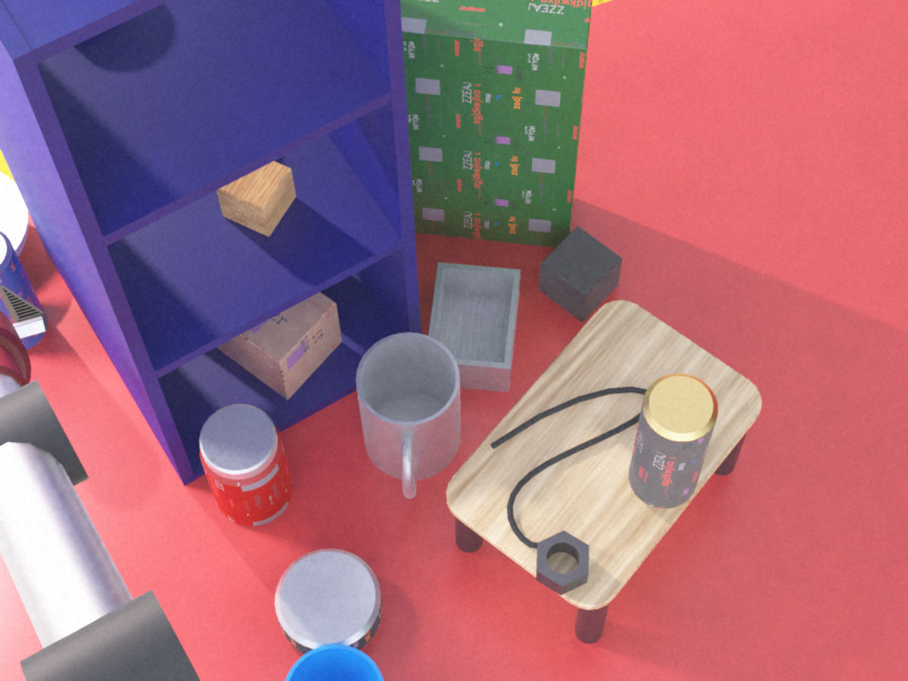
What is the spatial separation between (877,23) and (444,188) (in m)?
0.493

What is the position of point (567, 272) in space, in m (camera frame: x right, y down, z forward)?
(0.098, -0.060, 1.447)

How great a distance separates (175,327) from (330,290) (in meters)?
0.257

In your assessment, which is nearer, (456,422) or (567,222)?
(456,422)

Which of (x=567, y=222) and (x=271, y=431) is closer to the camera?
(x=271, y=431)

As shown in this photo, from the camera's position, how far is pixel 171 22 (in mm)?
1143

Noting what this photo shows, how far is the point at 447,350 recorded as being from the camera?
1.344m

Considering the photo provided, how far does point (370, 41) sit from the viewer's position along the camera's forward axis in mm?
1100

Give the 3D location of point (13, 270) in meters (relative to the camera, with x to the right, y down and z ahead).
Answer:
(-0.365, -0.058, 1.377)

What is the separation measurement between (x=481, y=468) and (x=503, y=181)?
0.274 metres

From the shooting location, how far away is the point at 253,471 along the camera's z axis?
1.301 metres

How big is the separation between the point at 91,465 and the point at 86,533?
1.552 ft

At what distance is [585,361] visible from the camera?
133.5 cm

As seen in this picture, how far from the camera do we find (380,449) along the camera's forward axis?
54.07 inches

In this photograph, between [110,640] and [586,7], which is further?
[586,7]

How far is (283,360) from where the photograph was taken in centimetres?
137.7

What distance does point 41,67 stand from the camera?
112.7cm
